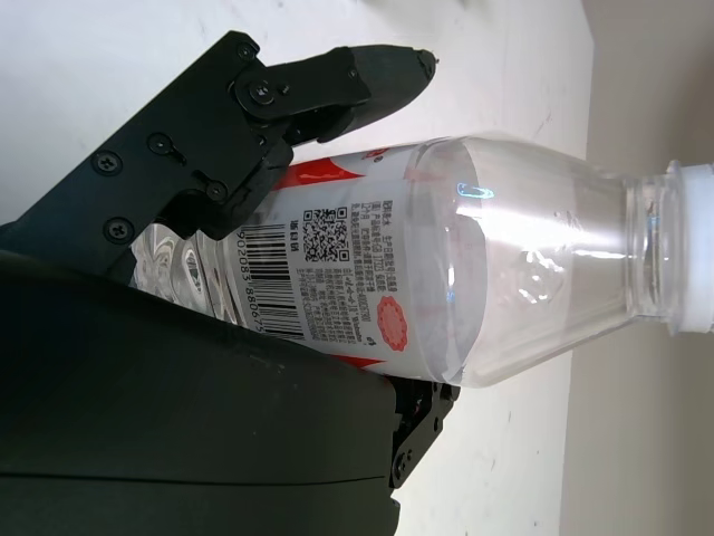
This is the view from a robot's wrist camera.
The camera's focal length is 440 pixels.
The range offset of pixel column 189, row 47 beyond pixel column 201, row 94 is 10.9 cm.
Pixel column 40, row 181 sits 14.4 cm from the camera.
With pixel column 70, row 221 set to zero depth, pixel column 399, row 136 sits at 23.8 cm.
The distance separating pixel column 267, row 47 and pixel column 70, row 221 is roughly 18.5 cm.
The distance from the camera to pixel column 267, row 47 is 21.4 cm.
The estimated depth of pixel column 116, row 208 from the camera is 6.4 cm.
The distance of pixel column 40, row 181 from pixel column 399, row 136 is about 21.1 cm.
